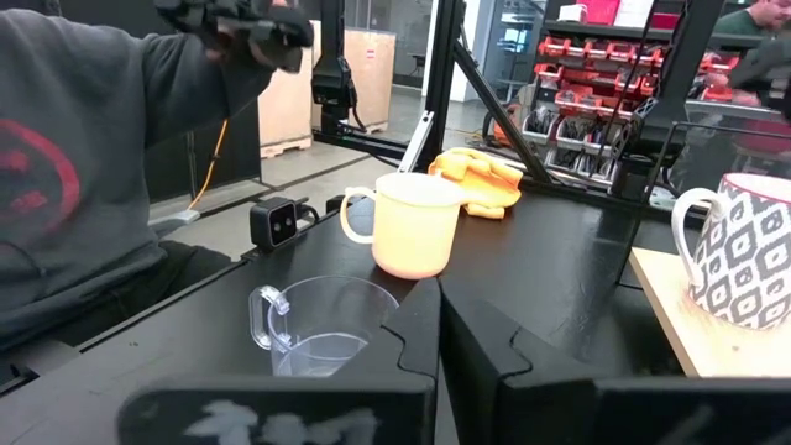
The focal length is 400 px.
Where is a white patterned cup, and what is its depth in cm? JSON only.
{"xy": [737, 267], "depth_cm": 29.8}
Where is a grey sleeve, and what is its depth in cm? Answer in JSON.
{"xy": [199, 88], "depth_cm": 56.4}
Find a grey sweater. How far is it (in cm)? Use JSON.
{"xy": [105, 92], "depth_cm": 57.1}
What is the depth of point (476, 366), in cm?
7.0
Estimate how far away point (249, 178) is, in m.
3.032
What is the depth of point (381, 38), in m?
3.732
